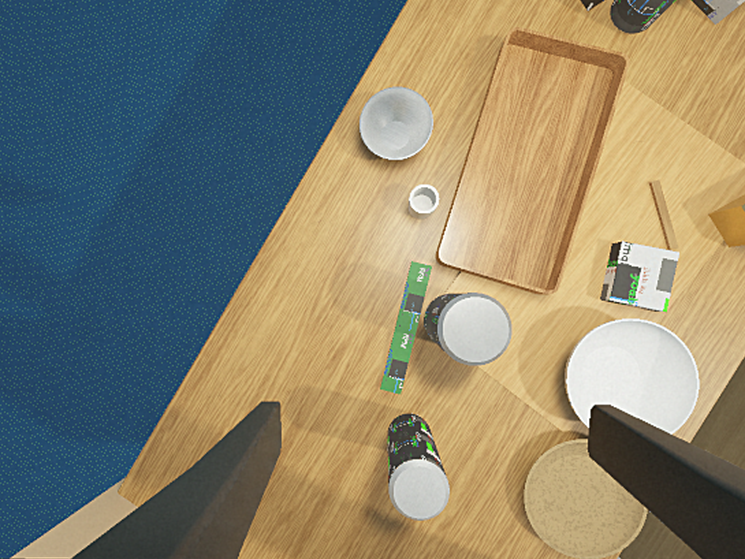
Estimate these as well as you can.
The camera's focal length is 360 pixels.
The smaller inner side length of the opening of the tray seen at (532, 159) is 13.3 cm.
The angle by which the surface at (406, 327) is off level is 0°.
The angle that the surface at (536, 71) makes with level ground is 0°.
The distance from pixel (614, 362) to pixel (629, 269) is 10.9 cm.
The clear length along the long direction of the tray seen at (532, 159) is 27.7 cm.
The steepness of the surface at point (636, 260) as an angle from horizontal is 0°.
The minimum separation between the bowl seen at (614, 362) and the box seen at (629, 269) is 2.2 cm.
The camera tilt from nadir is 3°.
